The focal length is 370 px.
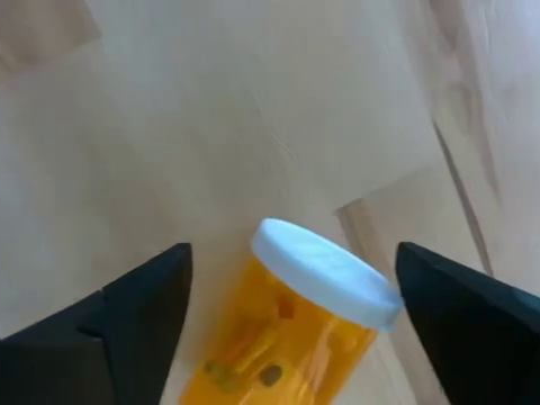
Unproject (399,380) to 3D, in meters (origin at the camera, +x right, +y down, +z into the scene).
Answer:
(0.048, 0.066, 0.134)

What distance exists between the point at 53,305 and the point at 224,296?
0.175ft

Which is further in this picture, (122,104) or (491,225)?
(491,225)

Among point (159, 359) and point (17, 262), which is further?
point (17, 262)

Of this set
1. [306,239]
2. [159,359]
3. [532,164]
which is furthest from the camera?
[532,164]

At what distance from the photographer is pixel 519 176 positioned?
0.127 m

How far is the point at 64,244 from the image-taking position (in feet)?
0.367

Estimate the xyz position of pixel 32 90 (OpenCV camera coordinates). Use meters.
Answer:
(-0.068, -0.032, 0.104)

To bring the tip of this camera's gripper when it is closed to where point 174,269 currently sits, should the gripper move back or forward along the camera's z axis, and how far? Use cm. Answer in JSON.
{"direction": "back", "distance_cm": 2.2}

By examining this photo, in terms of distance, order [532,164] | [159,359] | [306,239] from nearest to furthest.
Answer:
[159,359]
[306,239]
[532,164]

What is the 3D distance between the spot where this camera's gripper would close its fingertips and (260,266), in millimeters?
15

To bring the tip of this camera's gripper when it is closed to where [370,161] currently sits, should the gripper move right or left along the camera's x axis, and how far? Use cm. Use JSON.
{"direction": "right", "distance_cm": 2.2}

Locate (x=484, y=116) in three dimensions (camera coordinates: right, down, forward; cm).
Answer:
(7.2, -2.9, 12.2)

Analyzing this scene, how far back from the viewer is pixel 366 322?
9.4 cm

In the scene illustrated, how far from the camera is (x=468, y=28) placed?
117 mm

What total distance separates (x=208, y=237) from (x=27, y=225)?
54 millimetres

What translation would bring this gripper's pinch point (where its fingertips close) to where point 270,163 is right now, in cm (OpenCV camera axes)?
(-1.0, -3.1, 0.7)

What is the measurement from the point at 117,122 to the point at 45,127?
0.81 inches

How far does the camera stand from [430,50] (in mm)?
116

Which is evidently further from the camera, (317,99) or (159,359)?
(317,99)

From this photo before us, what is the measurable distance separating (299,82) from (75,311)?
0.086 metres

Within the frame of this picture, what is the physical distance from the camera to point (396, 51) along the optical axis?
115 millimetres

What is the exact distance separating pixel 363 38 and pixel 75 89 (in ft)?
0.288

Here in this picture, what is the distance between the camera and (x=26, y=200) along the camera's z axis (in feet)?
0.357

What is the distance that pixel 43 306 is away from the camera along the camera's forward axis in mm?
114

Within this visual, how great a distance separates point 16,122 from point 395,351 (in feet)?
0.472

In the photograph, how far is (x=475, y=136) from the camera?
0.403 feet
